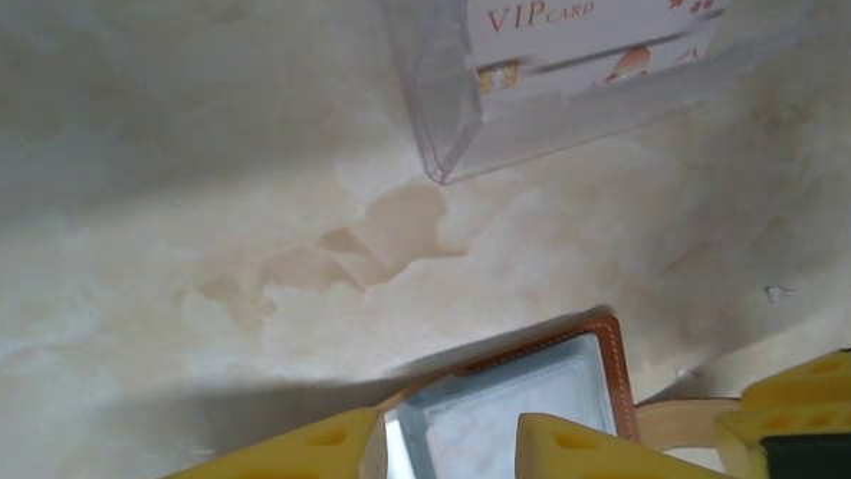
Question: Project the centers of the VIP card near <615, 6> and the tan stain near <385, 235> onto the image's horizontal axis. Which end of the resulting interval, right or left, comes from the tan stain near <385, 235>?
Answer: Left

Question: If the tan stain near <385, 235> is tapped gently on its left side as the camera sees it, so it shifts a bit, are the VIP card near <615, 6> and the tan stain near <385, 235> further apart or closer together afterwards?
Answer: Closer together

